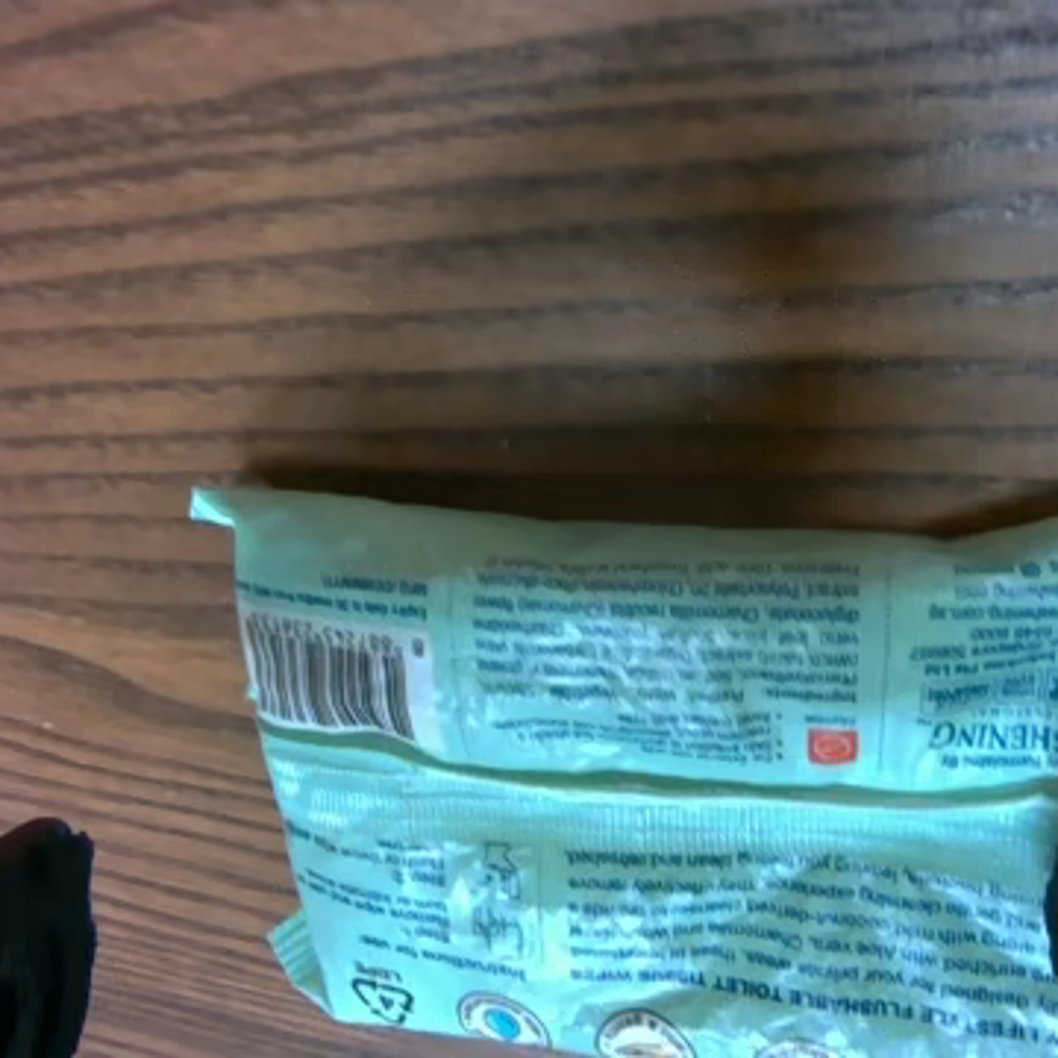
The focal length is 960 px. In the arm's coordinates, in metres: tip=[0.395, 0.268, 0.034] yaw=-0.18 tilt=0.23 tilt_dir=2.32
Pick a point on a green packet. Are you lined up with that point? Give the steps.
Green packet: pixel (692, 765)
Going straight down, the gripper lands at: (617, 791)
Gap right in the image ~ 0.008 m
Gap up in the image ~ 0.005 m
Image right, in the arm's axes = (cos(yaw), sin(yaw)) = (cos(-0.18), sin(-0.18)) = (0.984, -0.179)
Image up, in the arm's axes = (-sin(yaw), cos(yaw)) = (0.179, 0.984)
Move = gap right * image right + gap up * image up = 0.008 * (0.984, -0.179) + 0.005 * (0.179, 0.984) = (0.009, 0.003) m
New position = tip + move = (0.395, 0.268) + (0.009, 0.003) = (0.404, 0.271) m
Length of the move = sqrt(0.009**2 + 0.003**2) = 0.009 m
Lined up (within 0.02 m)? 0.009 < 0.02, so yes
